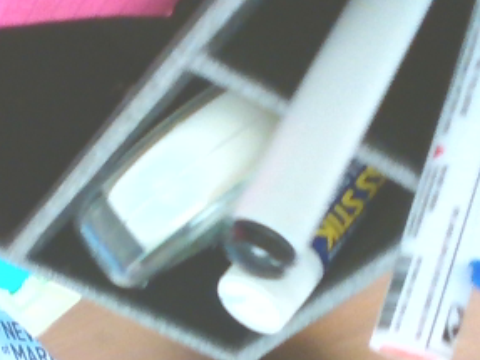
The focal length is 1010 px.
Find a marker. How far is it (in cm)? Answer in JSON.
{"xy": [285, 203], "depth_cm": 18.0}
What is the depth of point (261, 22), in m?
0.206
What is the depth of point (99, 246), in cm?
23.2
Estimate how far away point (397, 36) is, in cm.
19.5
